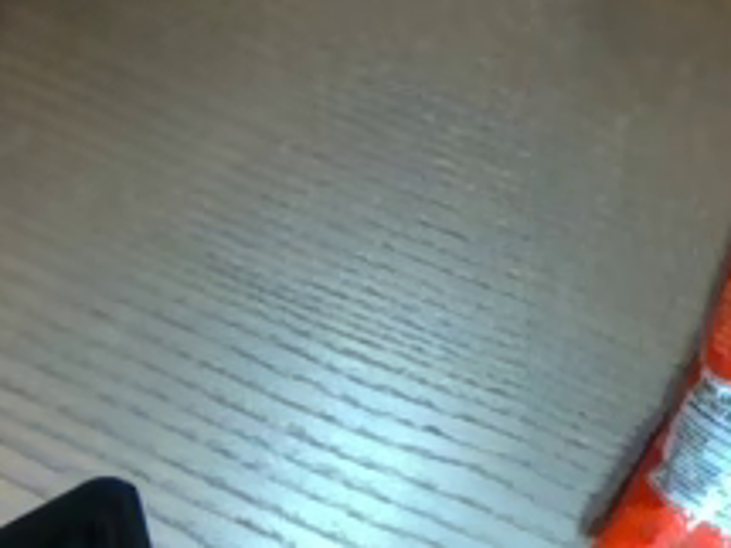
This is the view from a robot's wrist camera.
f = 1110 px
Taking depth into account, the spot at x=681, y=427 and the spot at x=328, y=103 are 115mm apart.
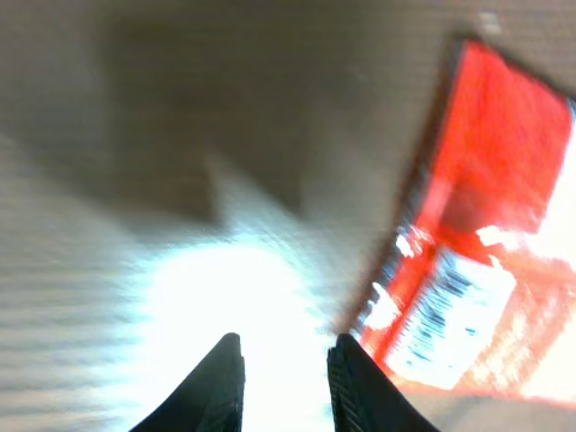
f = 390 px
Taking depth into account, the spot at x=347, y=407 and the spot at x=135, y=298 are 80mm apart.
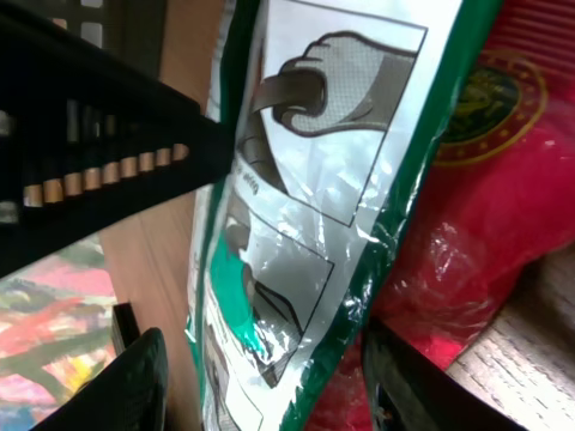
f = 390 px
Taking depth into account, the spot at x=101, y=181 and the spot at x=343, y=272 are 66mm apart.
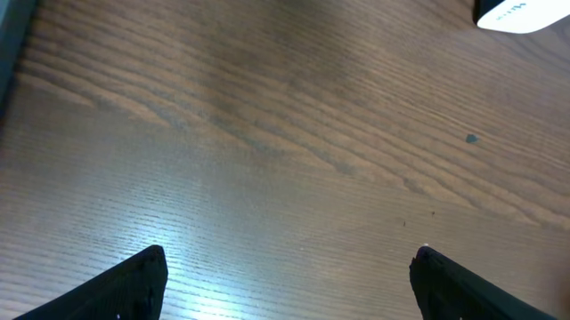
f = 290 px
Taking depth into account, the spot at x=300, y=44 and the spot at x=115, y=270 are 253mm apart.
